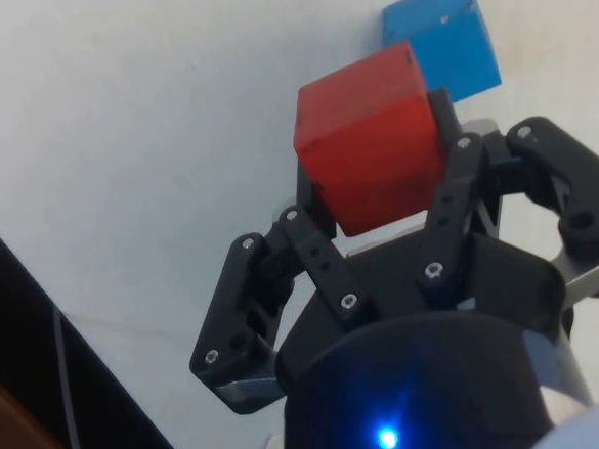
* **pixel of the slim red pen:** No slim red pen in this image
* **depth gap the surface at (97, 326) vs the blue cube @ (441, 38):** 28.9 centimeters
